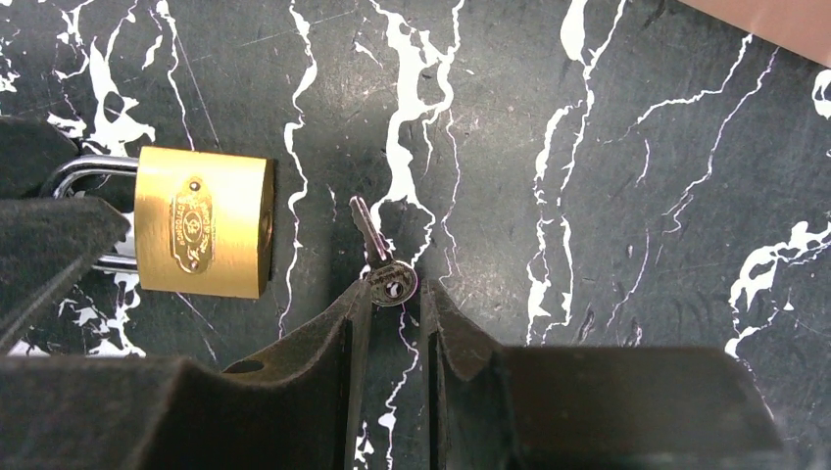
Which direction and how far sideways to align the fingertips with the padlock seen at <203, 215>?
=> Left 0.059 meters
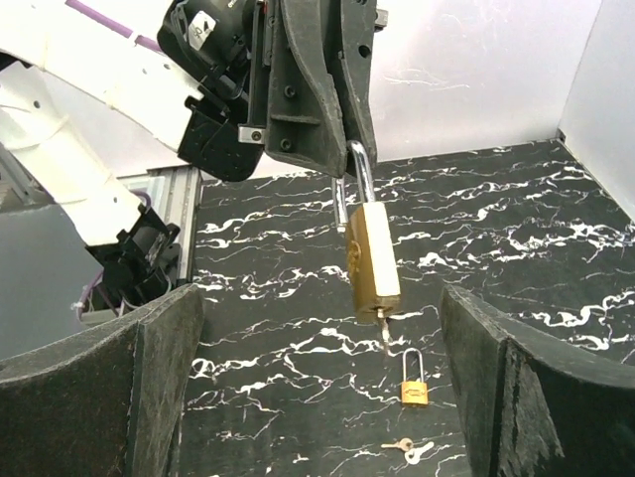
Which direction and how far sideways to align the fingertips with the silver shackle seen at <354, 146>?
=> Right 0.015 meters
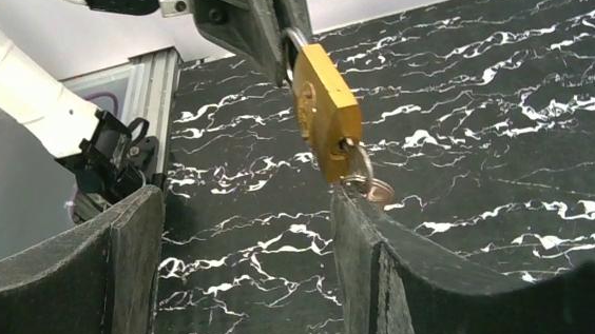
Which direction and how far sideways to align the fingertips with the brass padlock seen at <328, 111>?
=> Right 0.026 meters
